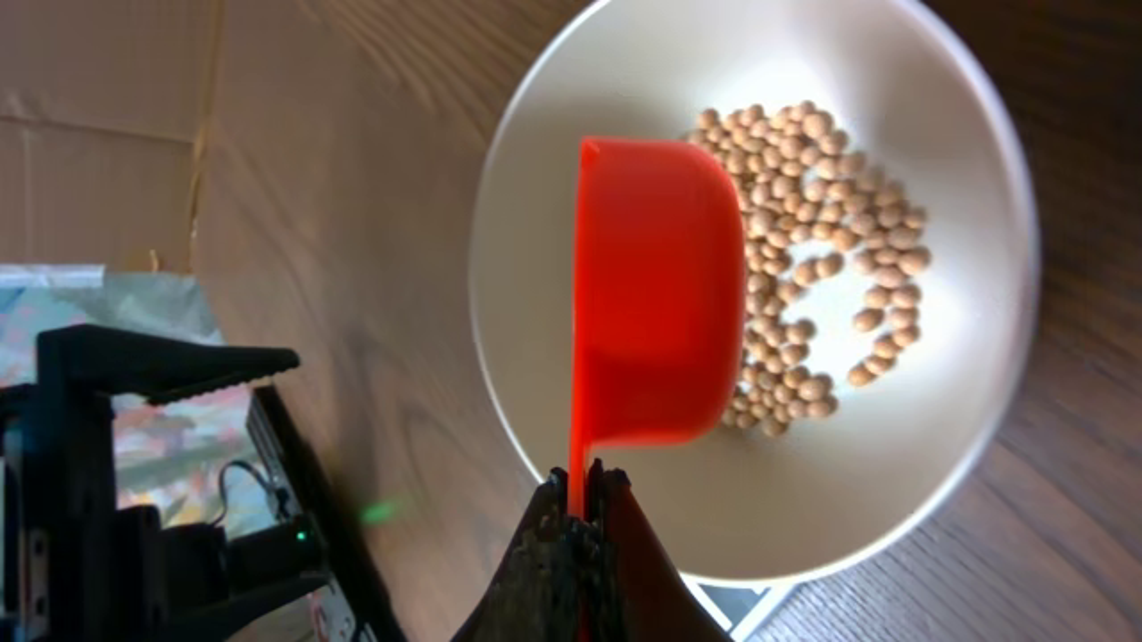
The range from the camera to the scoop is 9.3 cm.
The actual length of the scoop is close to 5.3 cm.
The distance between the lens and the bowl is 17.0 cm.
